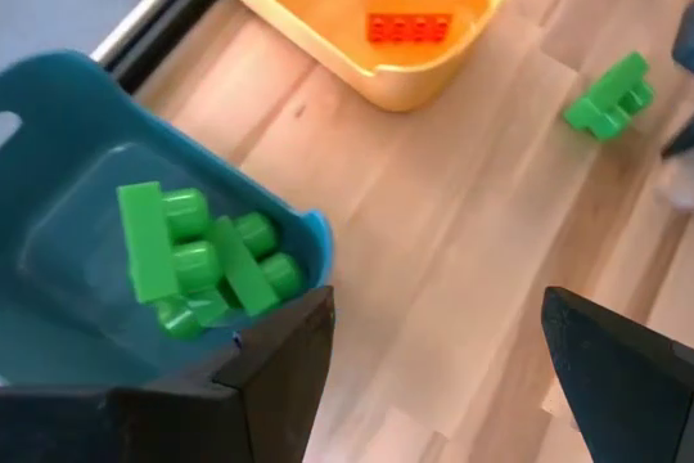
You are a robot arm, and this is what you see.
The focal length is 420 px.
<question>Is it an upward or downward move in the gripper's image to point at the bright green two-stud block located at (x=618, y=97)?</question>
<answer>up</answer>
<question>how far is the bright green two-stud block located at (x=618, y=97) off the gripper centerline, left or right?</question>
<answer>right 143mm</answer>
<question>What's the forward offset of the bright green two-stud block located at (x=618, y=97) from the fingertips along the tool axis?</question>
<answer>225mm</answer>
